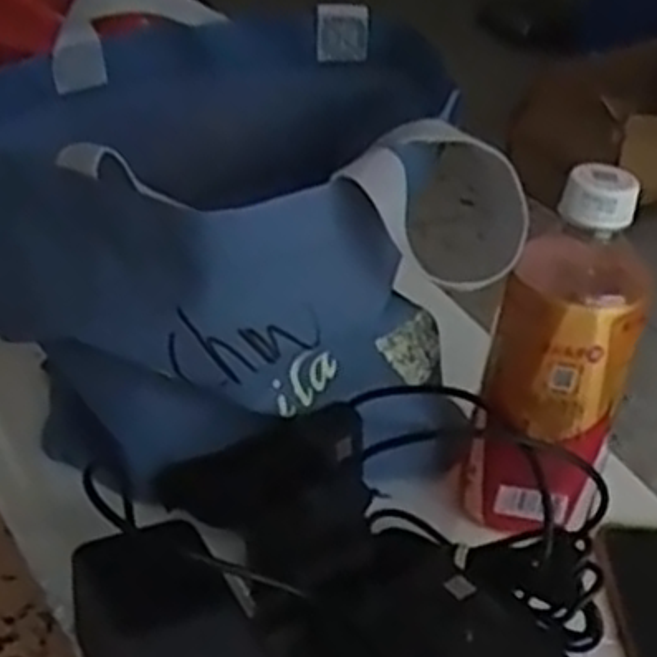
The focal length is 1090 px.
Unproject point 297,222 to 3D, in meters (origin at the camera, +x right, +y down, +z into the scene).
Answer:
(-0.012, -0.041, 0.422)

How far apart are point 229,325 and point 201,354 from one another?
2.0 cm

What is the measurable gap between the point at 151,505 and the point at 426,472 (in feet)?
0.472

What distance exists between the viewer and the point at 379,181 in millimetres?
423

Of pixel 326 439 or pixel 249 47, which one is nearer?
pixel 326 439

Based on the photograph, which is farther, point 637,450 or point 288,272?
point 637,450

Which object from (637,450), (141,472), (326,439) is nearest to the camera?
(326,439)

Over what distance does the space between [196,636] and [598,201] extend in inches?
9.73

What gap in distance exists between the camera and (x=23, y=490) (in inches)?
21.53

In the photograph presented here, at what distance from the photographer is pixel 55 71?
52.3 centimetres

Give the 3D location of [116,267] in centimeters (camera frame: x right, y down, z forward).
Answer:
(-8.7, -2.5, 44.8)

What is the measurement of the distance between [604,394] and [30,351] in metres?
0.338

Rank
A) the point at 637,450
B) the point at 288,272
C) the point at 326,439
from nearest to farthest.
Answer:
1. the point at 288,272
2. the point at 326,439
3. the point at 637,450

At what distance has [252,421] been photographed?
1.696ft

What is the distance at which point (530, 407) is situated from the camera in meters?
0.512

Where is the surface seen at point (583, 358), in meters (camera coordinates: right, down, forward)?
(0.114, 0.013, 0.491)

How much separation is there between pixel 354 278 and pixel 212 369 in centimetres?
7.1

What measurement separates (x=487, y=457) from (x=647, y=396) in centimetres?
182.1

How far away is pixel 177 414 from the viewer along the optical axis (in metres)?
0.506

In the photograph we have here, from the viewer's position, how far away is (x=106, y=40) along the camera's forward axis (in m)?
0.529

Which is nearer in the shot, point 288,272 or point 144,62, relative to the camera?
point 288,272

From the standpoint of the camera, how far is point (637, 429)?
2120 mm

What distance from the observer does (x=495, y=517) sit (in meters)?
0.547
